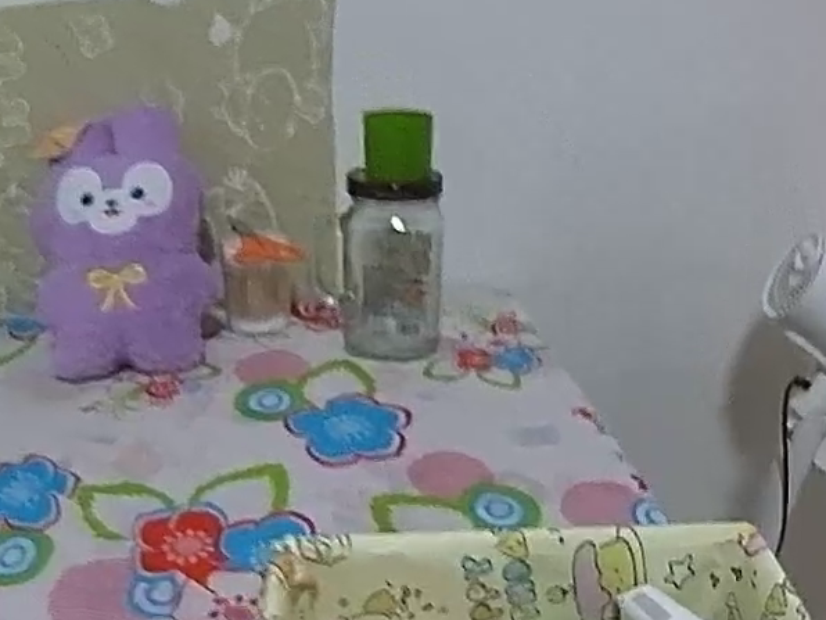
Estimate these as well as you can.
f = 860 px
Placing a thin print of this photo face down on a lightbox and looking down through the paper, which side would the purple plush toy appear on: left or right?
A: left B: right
B
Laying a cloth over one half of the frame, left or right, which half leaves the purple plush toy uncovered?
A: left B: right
B
